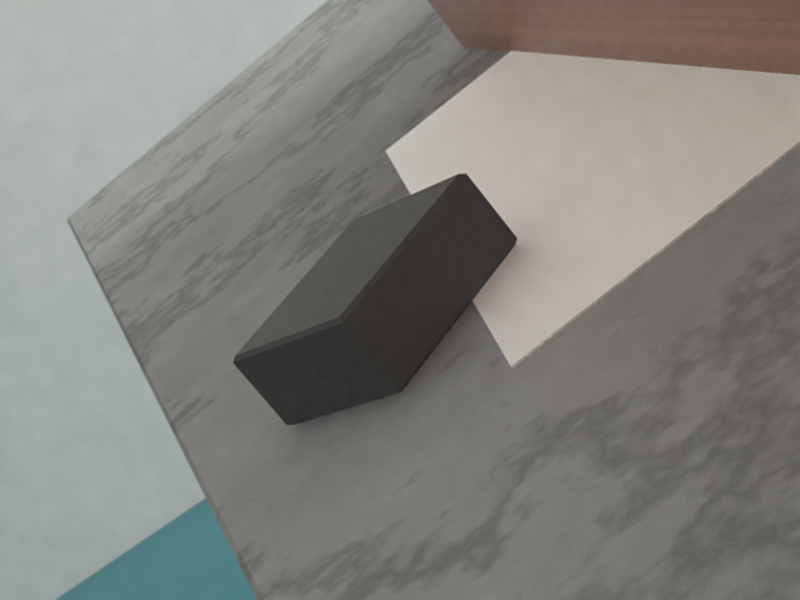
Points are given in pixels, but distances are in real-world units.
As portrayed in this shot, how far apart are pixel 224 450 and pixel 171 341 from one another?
158mm

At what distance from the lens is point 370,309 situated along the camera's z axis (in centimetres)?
44.0

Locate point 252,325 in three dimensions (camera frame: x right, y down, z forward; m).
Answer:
(-0.048, 0.008, 0.595)

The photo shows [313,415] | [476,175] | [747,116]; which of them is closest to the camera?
[747,116]

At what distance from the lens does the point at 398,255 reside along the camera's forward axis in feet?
1.473

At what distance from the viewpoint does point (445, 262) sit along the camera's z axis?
458mm

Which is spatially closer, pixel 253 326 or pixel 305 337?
pixel 305 337

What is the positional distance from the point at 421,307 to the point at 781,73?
0.346 feet

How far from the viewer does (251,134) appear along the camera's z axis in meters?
0.910

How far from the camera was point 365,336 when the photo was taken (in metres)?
0.437

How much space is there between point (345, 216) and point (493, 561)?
311 mm

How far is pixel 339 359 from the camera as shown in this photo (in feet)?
1.458

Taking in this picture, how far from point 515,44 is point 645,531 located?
374mm

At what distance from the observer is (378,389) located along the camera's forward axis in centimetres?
44.4

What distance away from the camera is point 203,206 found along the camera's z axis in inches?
32.87

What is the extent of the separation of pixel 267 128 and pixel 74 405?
2.903m

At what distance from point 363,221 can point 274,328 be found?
1.84 inches

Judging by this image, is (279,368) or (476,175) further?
(476,175)

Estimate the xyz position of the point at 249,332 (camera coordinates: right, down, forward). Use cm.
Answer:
(-4.9, 1.1, 59.0)

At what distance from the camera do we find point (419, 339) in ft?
1.467

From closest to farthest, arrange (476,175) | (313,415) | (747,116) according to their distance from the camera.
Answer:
1. (747,116)
2. (313,415)
3. (476,175)

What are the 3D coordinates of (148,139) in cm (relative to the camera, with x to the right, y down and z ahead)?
(-48.3, -30.8, 348.4)
